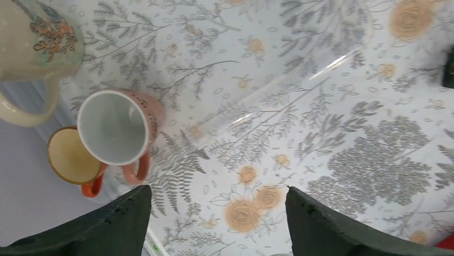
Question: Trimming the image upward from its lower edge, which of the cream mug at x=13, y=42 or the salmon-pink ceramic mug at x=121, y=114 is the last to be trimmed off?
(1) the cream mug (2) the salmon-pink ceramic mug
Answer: 1

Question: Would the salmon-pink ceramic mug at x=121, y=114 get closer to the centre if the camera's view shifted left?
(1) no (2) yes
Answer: 2

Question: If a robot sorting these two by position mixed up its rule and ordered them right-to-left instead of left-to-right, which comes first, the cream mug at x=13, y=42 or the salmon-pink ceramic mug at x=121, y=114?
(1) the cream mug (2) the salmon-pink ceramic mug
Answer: 2

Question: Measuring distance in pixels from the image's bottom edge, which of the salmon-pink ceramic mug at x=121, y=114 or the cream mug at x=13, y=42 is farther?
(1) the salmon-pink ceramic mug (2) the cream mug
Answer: 2

